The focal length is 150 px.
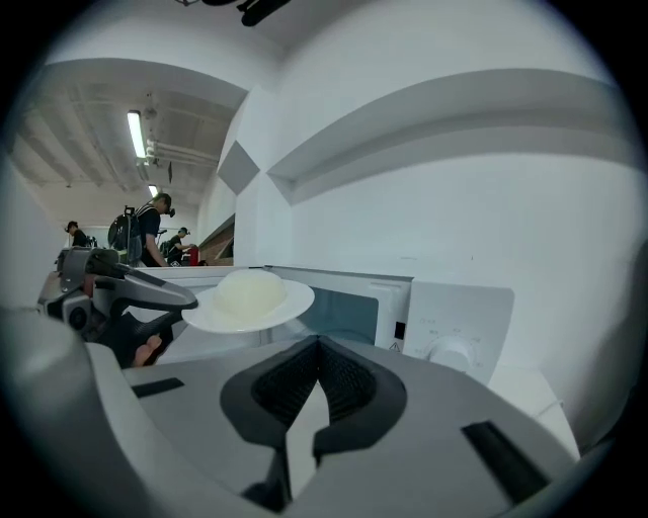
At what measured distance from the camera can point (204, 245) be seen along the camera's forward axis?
3223 millimetres

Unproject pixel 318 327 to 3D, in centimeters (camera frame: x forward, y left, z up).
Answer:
(46.1, 1.7, -22.0)

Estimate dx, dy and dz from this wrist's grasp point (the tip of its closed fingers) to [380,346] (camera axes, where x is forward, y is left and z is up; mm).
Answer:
(75, -83, -65)

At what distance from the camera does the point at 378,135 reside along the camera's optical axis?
1.430 ft

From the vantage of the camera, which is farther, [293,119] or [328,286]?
[293,119]

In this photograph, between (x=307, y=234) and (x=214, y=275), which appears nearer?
(x=214, y=275)

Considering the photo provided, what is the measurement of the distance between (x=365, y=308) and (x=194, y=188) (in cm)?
471.7

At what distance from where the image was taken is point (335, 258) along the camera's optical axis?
595 mm

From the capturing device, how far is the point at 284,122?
59.8 centimetres

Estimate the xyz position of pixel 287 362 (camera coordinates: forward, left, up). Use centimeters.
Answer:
(6.9, 1.9, -5.4)

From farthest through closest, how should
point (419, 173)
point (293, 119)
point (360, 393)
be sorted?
point (293, 119)
point (419, 173)
point (360, 393)

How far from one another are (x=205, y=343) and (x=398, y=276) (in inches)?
16.30

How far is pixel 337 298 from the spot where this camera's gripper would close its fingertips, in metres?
0.44

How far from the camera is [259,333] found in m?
0.35

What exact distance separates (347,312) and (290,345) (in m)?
0.44

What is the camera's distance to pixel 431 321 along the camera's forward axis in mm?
116

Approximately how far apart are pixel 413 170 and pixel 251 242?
726 millimetres

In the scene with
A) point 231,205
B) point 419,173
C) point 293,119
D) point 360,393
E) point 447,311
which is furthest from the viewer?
point 231,205

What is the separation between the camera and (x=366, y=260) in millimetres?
507

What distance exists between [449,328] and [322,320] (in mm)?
452

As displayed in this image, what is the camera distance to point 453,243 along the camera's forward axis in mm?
329

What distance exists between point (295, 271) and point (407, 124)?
22.46 inches

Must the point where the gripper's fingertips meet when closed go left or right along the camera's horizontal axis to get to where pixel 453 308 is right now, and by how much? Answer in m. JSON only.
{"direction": "right", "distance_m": 0.118}

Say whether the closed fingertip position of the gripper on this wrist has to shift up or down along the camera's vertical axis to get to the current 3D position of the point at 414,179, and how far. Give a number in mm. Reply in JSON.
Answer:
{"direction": "up", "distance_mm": 288}

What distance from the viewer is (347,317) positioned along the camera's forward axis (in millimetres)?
497

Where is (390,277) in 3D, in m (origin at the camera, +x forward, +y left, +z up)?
(0.175, -0.080, -0.024)
